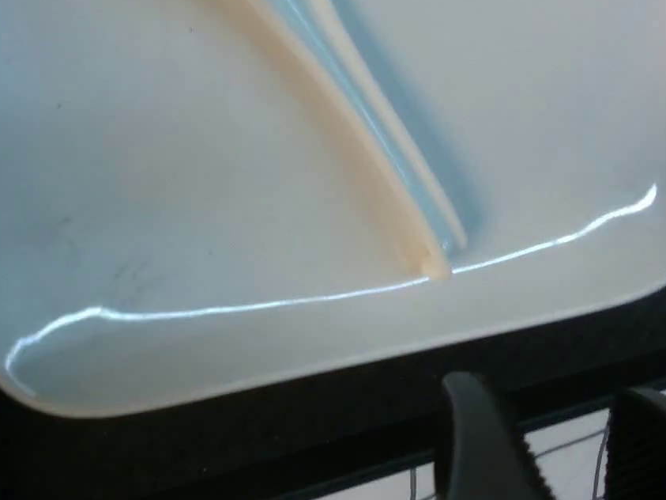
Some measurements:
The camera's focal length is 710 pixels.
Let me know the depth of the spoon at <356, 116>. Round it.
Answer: Around 20 centimeters
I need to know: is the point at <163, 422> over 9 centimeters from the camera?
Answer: Yes
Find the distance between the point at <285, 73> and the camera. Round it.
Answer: Around 18 centimeters
